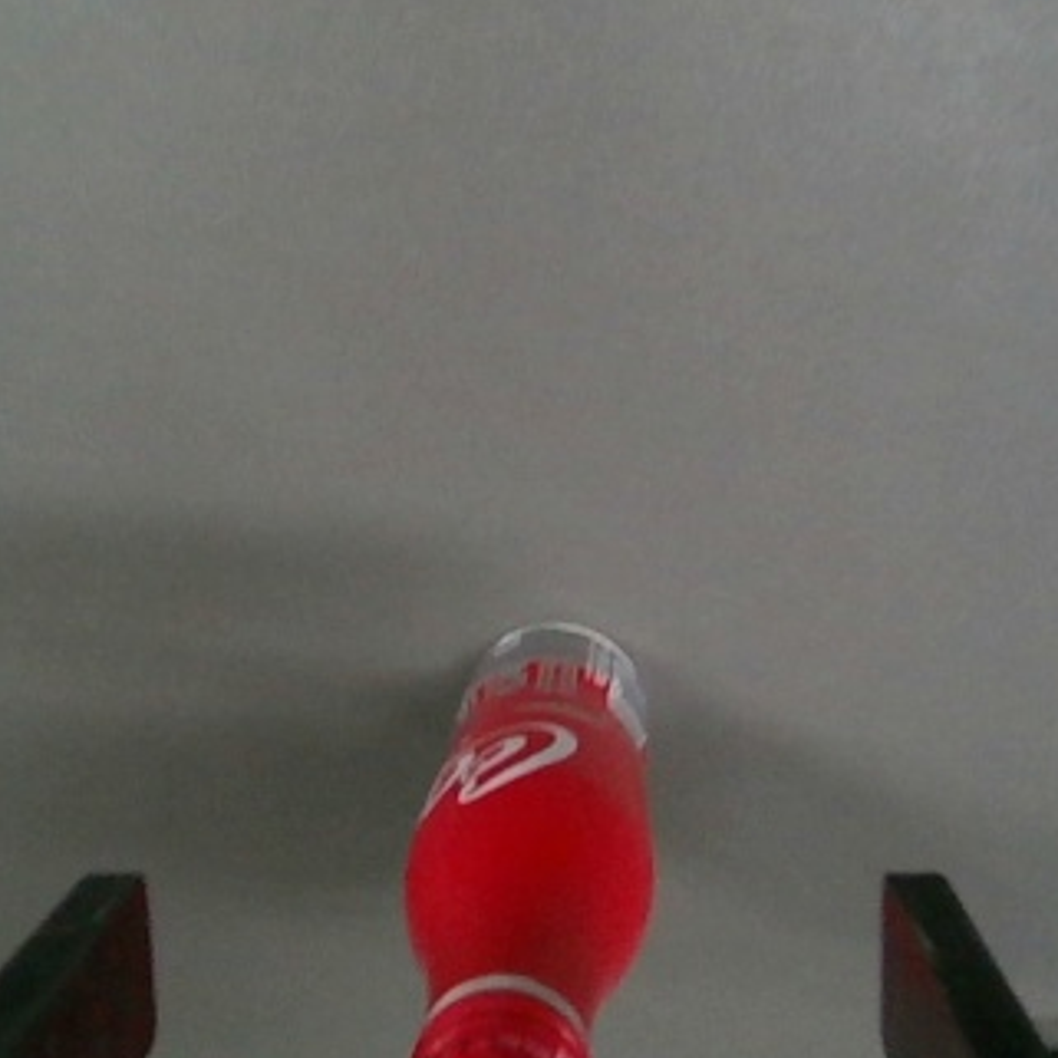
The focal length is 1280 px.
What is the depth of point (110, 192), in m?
0.347
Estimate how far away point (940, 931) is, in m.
0.120
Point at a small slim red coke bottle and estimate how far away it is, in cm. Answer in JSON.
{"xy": [535, 848], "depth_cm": 24.1}
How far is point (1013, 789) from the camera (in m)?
0.370
